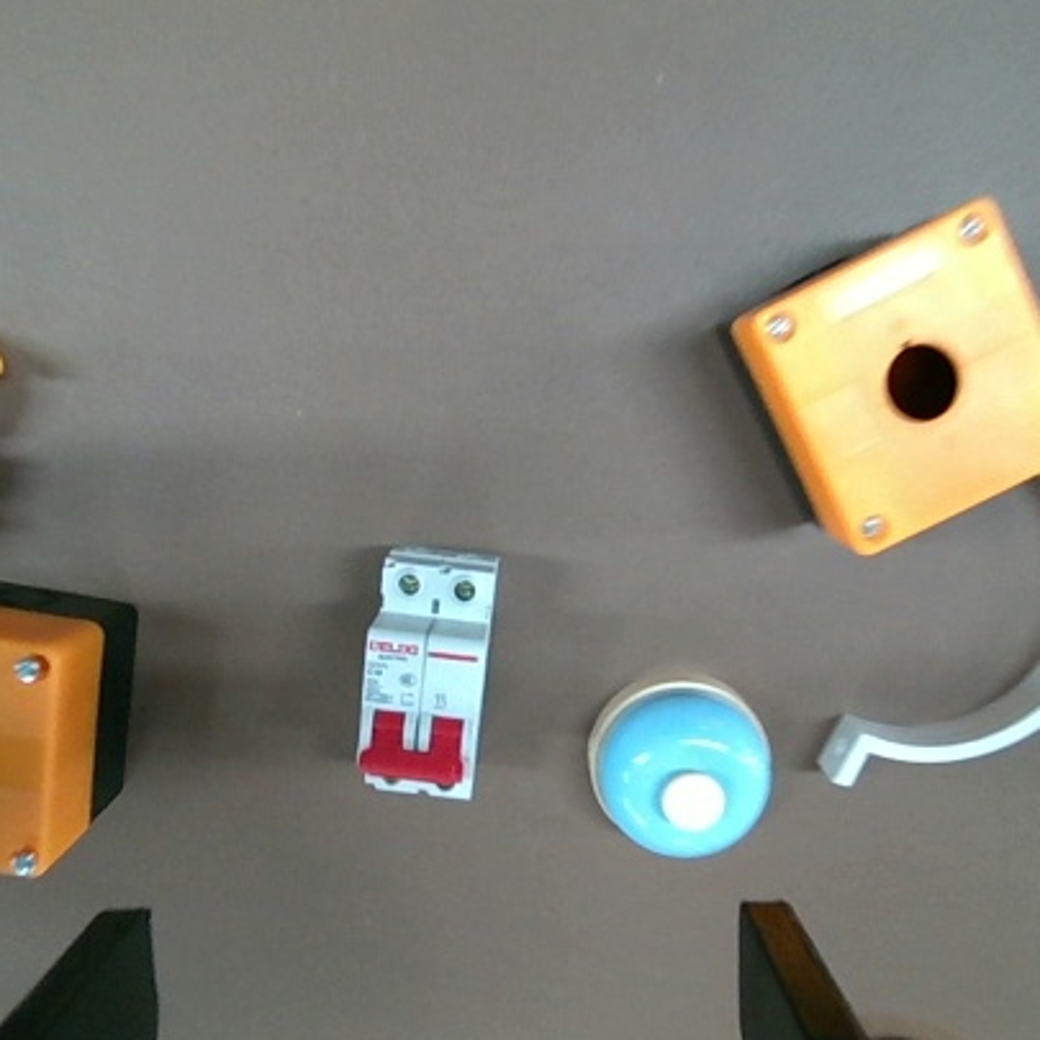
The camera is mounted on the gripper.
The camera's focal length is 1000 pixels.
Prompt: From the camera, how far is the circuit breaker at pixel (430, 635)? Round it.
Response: The depth is 30cm.

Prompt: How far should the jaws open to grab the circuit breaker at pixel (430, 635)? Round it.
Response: 4cm

